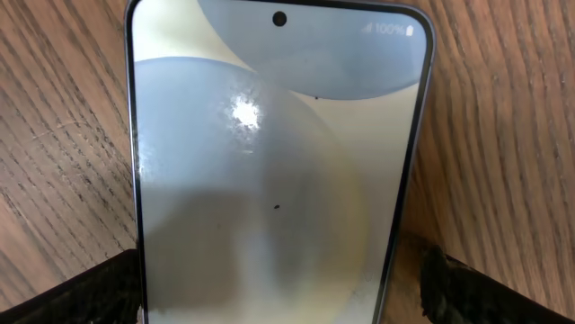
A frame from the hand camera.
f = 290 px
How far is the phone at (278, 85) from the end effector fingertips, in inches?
2 in

